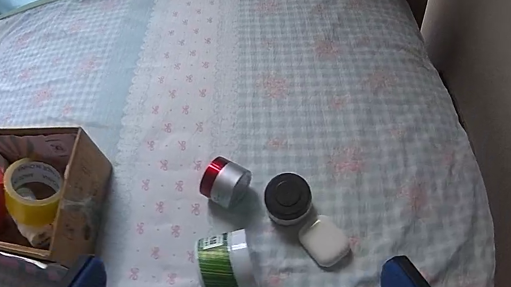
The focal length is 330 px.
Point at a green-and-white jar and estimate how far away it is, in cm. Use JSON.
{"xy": [230, 271], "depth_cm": 30.5}
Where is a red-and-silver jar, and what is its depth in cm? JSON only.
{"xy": [226, 182], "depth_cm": 36.3}
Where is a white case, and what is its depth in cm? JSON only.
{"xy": [324, 241], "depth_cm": 34.7}
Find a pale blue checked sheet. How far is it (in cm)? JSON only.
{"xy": [293, 57], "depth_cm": 49.4}
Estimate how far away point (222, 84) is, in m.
0.486
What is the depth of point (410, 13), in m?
0.568
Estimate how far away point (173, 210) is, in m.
0.403
